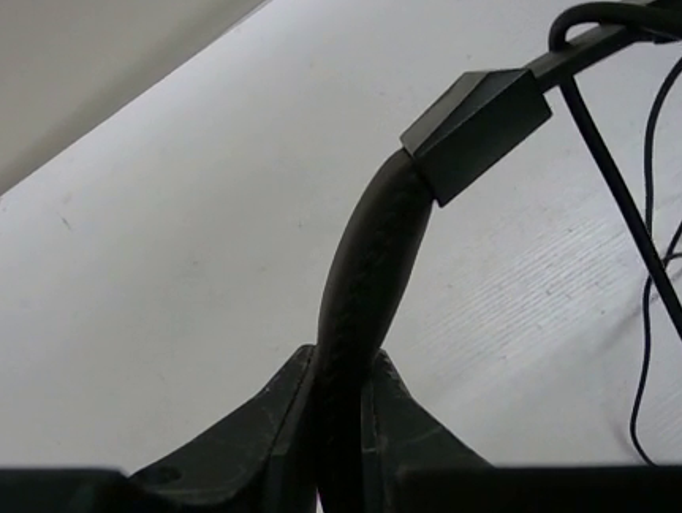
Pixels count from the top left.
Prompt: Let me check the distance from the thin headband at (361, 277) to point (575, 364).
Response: 35.6 cm

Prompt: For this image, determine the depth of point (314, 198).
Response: 50.6 cm

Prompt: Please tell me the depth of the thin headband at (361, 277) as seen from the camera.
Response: 10.8 cm

